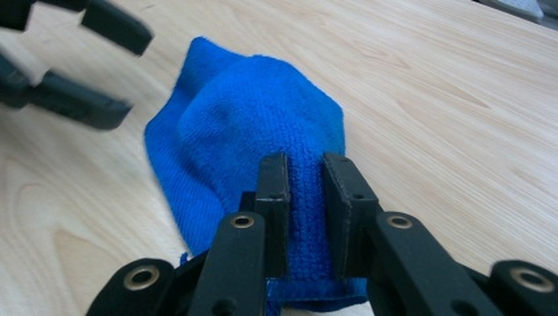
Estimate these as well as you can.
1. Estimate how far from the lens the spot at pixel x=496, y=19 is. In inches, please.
12.8
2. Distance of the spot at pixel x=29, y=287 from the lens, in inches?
5.4
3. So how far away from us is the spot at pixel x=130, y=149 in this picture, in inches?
7.5
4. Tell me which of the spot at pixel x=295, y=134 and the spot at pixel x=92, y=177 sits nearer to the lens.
spot at pixel x=295, y=134
